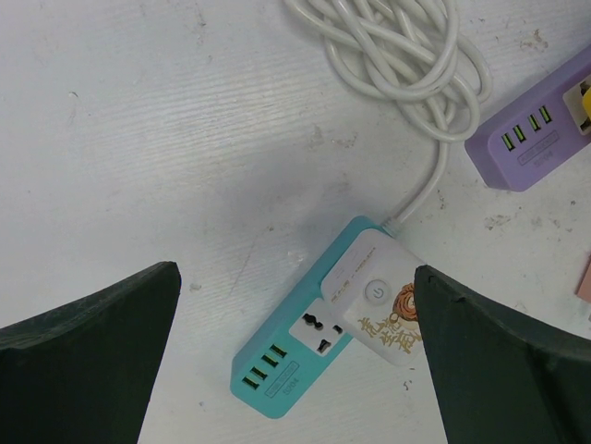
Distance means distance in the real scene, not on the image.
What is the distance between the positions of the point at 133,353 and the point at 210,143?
19.2 centimetres

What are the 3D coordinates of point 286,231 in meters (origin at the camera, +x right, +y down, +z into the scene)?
(-0.006, 0.007, 0.298)

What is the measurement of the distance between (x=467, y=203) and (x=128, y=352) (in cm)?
26.9

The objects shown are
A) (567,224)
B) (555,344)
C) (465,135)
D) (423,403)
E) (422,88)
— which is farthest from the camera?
(423,403)

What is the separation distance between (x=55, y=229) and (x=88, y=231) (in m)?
0.02

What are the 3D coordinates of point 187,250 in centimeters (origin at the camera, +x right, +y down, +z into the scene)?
(-7.9, 2.1, 29.5)

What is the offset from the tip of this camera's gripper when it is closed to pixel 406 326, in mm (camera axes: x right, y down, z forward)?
(62, 39, 70)

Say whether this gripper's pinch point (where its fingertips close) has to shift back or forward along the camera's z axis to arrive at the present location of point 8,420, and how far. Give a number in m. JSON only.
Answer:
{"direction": "back", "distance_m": 0.081}

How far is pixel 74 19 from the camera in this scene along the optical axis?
260mm

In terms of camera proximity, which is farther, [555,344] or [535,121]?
[535,121]

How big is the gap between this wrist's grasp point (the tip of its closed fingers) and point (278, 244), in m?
0.15

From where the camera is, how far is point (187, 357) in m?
0.31

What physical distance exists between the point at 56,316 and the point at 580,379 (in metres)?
0.10

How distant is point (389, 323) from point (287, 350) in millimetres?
94

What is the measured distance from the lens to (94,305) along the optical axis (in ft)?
0.33

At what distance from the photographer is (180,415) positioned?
320 millimetres

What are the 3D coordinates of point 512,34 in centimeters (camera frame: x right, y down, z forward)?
(15.7, -13.5, 28.3)

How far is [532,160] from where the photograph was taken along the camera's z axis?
0.27 metres

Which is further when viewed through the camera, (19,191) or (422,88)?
(19,191)

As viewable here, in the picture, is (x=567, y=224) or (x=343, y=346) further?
(x=567, y=224)

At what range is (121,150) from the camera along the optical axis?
27.8 centimetres

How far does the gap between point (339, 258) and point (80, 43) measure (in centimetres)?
21.9

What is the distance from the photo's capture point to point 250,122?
0.28m

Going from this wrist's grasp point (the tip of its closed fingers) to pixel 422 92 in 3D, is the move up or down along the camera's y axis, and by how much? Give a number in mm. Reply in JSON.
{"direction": "up", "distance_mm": 100}

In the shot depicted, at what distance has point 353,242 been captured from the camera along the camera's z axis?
254mm

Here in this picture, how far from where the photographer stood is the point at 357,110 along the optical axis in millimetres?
285

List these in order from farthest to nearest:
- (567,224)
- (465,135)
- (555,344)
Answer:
(567,224), (465,135), (555,344)
